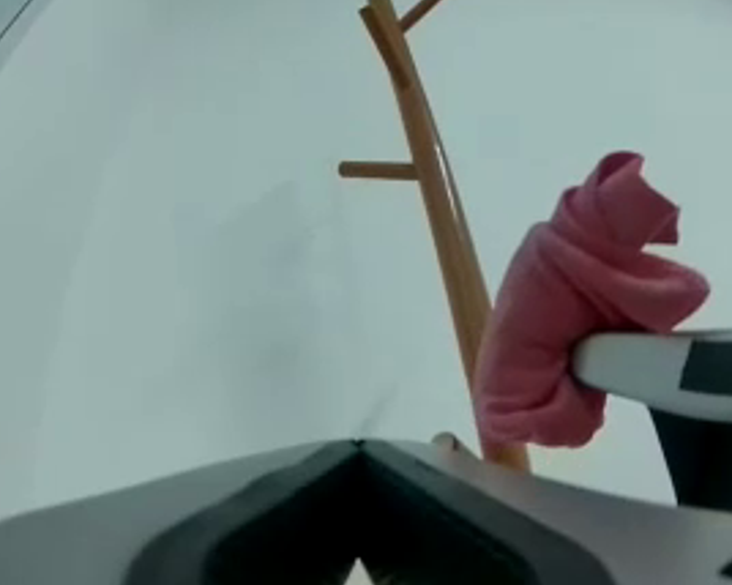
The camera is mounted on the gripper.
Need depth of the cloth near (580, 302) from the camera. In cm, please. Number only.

16.4

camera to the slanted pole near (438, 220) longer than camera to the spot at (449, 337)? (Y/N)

N

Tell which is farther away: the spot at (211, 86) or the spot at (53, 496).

spot at (211, 86)

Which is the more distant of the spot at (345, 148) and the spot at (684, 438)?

spot at (345, 148)

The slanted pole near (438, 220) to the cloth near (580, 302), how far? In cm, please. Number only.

18.3

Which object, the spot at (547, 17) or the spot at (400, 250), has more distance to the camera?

spot at (547, 17)

